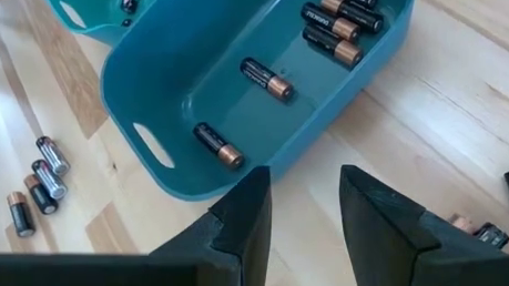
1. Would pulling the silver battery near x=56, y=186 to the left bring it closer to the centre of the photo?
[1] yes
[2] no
2
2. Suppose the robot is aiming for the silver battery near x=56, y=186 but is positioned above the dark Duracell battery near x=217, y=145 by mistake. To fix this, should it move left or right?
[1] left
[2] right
1
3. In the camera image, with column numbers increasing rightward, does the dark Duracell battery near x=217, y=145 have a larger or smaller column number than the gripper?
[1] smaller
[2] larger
1
